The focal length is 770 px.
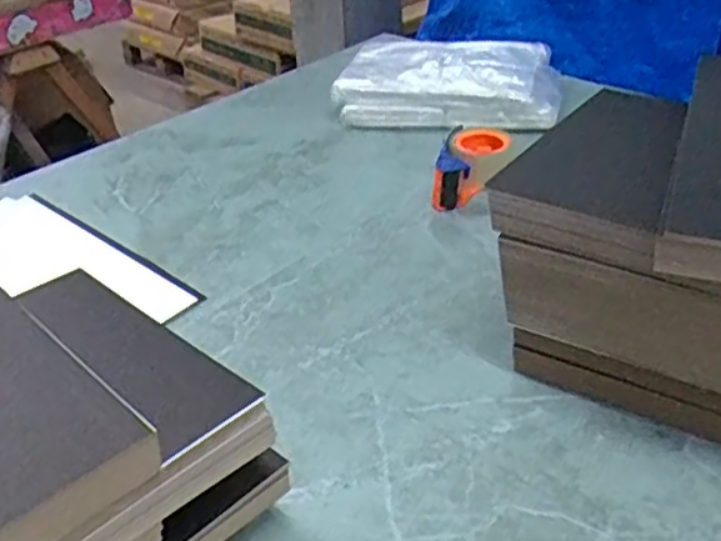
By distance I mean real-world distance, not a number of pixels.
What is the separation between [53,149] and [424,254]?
1.988 m

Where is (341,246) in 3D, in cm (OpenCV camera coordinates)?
(-2.3, -3.0, 95.4)

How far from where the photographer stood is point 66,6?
7.344ft

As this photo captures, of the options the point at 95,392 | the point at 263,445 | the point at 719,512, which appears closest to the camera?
the point at 95,392

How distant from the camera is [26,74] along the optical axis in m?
2.307

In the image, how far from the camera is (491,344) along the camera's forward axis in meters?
0.773

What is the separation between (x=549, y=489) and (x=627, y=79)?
4.857ft

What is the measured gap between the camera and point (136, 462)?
0.460m

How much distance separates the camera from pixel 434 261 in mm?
897

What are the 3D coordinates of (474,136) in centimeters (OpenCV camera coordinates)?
(16.2, -19.1, 109.5)

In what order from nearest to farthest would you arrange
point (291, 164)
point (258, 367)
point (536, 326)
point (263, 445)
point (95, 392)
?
point (95, 392) → point (263, 445) → point (536, 326) → point (258, 367) → point (291, 164)

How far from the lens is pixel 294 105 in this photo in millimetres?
1314

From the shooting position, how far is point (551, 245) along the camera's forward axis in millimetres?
631

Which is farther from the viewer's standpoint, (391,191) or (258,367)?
(391,191)

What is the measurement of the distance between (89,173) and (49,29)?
1279mm

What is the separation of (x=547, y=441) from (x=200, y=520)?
1.004ft

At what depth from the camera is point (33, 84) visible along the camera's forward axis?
2.336m

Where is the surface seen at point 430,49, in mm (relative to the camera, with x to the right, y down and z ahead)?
(123, -388, 1346)

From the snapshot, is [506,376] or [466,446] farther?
[506,376]

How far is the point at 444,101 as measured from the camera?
1.194 metres

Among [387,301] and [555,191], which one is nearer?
[387,301]

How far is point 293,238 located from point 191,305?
17.3cm

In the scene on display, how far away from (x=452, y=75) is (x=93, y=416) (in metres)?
0.914
